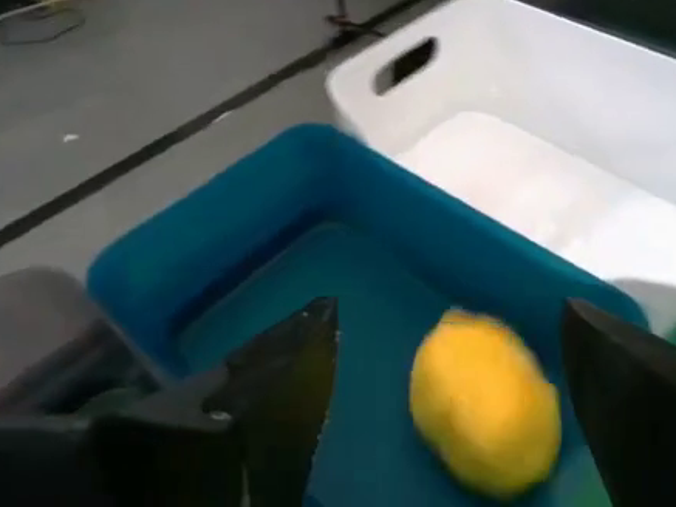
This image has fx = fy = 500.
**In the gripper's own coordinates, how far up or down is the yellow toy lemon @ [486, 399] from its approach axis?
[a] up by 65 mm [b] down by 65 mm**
[b] down by 65 mm

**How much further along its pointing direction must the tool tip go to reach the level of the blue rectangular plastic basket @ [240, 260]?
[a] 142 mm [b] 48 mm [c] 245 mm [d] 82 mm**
[a] 142 mm

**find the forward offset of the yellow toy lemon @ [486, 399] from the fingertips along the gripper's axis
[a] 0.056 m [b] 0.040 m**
[a] 0.056 m

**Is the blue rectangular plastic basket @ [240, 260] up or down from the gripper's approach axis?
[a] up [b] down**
[b] down

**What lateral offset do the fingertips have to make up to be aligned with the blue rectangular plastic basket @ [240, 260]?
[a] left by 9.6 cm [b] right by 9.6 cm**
[a] left by 9.6 cm

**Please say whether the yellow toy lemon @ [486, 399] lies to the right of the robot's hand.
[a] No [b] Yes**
[b] Yes

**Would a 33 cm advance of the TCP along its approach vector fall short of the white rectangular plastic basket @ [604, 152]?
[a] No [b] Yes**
[a] No

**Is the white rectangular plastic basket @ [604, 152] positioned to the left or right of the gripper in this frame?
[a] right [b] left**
[a] right

